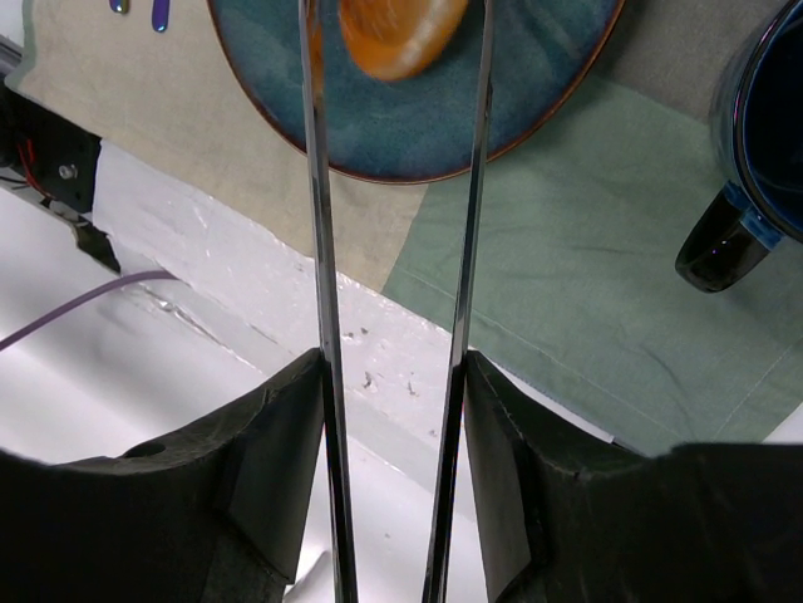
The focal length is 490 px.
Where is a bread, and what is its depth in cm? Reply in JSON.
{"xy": [397, 32], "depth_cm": 21.9}
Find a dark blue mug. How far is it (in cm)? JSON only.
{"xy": [765, 137], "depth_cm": 20.7}
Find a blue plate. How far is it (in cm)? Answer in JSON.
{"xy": [502, 99], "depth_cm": 22.9}
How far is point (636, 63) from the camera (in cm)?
21.7
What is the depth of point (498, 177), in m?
0.259
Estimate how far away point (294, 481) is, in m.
0.109
